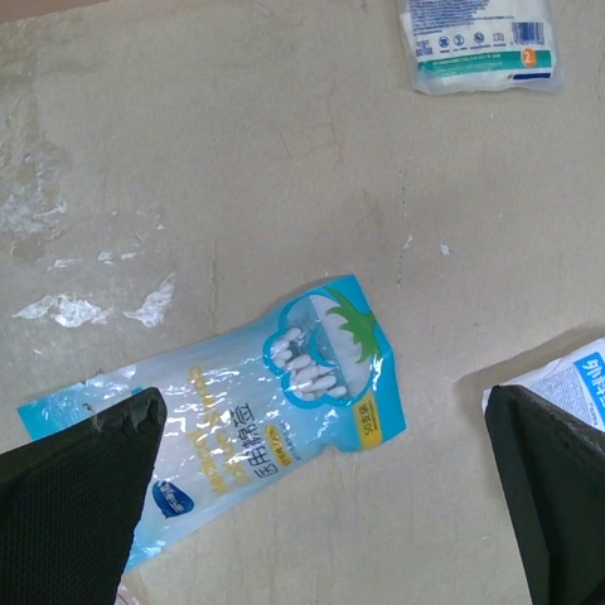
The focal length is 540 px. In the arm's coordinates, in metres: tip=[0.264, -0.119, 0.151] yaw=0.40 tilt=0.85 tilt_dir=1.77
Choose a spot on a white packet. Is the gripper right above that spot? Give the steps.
White packet: at (480, 43)
Going straight down, the gripper lands at: (293, 358)
Offset right in the image ~ 0.098 m
Offset up in the image ~ 0.165 m
Image right, in the arm's axes = (cos(yaw), sin(yaw)) = (cos(0.40), sin(0.40)) = (0.921, 0.389)
Image up, in the arm's axes = (-sin(yaw), cos(yaw)) = (-0.389, 0.921)
Move = offset right * image right + offset up * image up = 0.098 * (0.921, 0.389) + 0.165 * (-0.389, 0.921) = (0.026, 0.190) m
New position = tip + move = (0.264, -0.119) + (0.026, 0.190) = (0.290, 0.071) m
Distance to move = sqrt(0.026**2 + 0.190**2) = 0.192 m
Lined up (within 0.02 m)? 0.192 >= 0.02, so no
